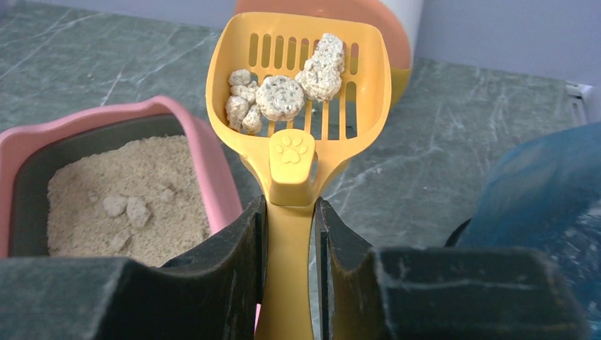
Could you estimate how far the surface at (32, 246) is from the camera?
about 15.3 in

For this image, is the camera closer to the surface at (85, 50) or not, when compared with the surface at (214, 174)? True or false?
false

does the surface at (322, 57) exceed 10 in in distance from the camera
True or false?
false

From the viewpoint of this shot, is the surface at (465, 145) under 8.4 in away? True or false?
false

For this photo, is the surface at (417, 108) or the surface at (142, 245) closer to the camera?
the surface at (142, 245)

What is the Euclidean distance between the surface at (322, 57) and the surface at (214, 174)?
about 9.4 in

